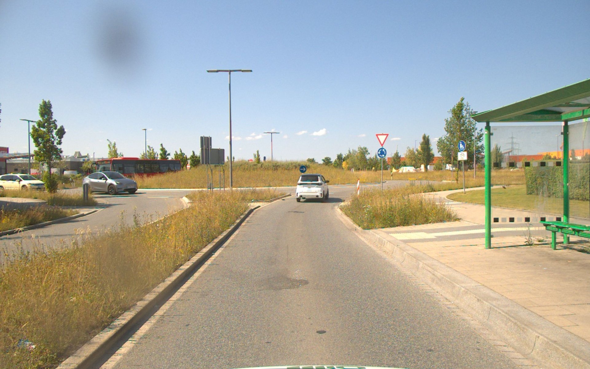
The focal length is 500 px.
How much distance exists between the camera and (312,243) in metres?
12.1

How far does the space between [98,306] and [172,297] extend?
1.68 m

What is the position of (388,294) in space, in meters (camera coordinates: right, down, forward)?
(1.21, 1.47, 6.79)

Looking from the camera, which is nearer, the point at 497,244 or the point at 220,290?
the point at 220,290

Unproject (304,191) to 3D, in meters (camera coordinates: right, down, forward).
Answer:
(0.24, 0.51, 26.89)

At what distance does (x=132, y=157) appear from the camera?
188ft

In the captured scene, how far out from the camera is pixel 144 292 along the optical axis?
19.3 ft

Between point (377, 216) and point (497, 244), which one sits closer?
point (497, 244)

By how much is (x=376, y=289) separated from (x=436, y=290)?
2.91 ft

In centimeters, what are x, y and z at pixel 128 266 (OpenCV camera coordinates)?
(-248, 117, 718)

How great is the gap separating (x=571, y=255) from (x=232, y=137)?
73.4 feet

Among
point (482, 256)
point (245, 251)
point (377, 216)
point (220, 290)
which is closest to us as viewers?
point (220, 290)

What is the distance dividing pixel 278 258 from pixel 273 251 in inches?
35.2

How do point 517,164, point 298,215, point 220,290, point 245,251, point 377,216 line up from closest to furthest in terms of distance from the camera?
1. point 220,290
2. point 517,164
3. point 245,251
4. point 377,216
5. point 298,215

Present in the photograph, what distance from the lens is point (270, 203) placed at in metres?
25.9

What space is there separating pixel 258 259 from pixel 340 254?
1.74 metres

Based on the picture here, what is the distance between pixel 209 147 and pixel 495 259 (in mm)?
22829

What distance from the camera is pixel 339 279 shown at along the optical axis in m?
7.77

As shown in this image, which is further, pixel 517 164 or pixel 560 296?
pixel 517 164

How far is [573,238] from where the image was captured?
9.93 meters

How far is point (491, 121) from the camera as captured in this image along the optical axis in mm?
9353

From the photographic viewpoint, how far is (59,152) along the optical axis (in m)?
33.2

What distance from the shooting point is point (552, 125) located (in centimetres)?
940
